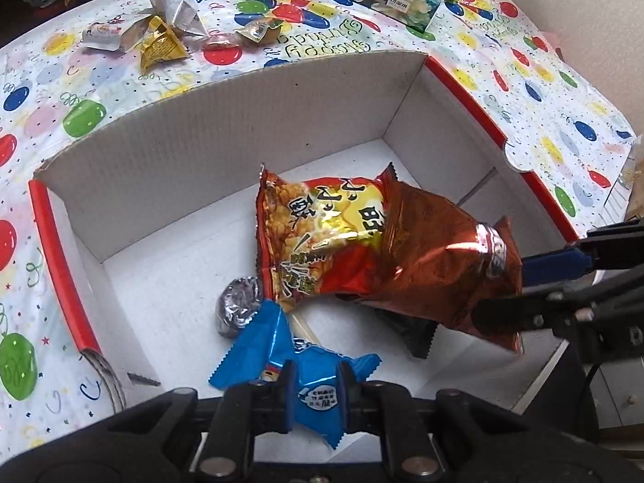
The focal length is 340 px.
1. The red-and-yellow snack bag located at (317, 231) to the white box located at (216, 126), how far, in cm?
8.9
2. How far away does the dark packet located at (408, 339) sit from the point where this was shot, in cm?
23.8
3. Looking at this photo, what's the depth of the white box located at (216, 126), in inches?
7.2
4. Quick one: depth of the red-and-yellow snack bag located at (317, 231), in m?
0.197
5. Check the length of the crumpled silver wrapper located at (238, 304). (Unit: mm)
42
